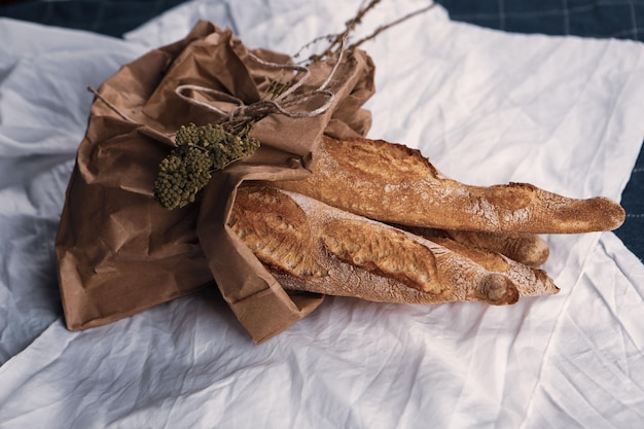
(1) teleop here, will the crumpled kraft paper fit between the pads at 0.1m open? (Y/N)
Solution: N
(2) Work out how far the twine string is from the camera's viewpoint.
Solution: 0.876m
